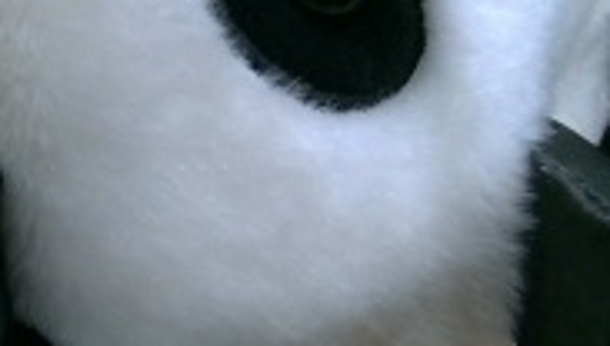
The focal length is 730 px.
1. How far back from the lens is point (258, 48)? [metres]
0.083 metres
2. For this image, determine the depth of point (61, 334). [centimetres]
8.5 centimetres
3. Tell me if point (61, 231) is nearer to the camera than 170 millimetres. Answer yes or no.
yes
